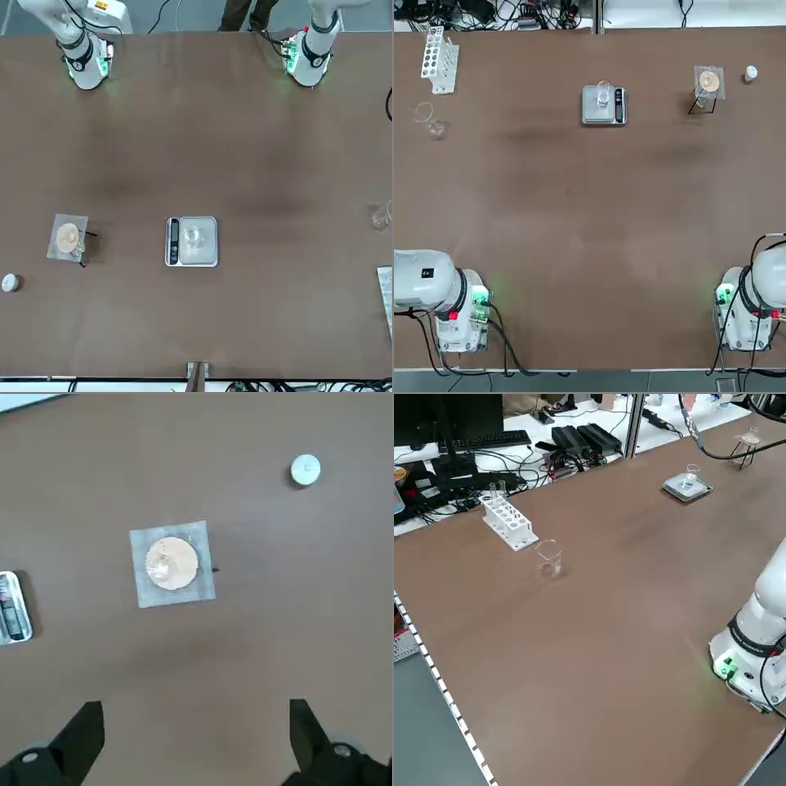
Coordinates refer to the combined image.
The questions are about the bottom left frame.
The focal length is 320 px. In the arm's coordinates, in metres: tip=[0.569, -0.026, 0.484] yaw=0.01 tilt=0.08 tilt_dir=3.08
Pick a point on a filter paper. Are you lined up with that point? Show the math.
Filter paper: pixel (172, 564)
Spot straight below the gripper: (232, 592)
Offset right in the picture ~ -0.089 m
Offset up in the picture ~ 0.060 m
Picture right, in the arm's axes = (cos(yaw), sin(yaw)) = (cos(0.01), sin(0.01)) = (1.000, 0.010)
Picture up, in the arm's axes = (-sin(yaw), cos(yaw)) = (-0.010, 1.000)
Move = offset right * picture right + offset up * picture up = -0.089 * (1.000, 0.010) + 0.060 * (-0.010, 1.000) = (-0.090, 0.059) m
Goal = tip + move = (0.569, -0.026) + (-0.090, 0.059) = (0.479, 0.033) m
Distance to move = sqrt((-0.090)**2 + 0.059**2) = 0.108 m
Lined up (within 0.02 m)? 0.108 >= 0.02, so no
